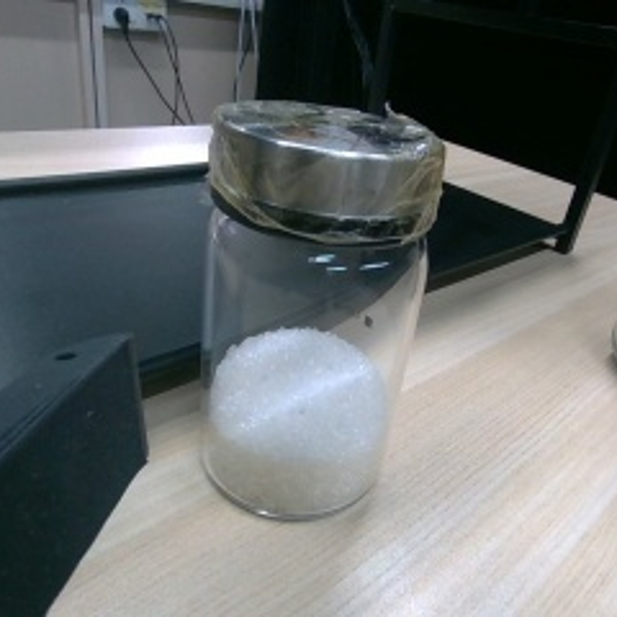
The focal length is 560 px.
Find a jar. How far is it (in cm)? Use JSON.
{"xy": [325, 173], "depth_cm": 9.8}
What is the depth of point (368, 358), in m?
0.121
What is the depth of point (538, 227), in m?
0.331
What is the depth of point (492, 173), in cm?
50.5
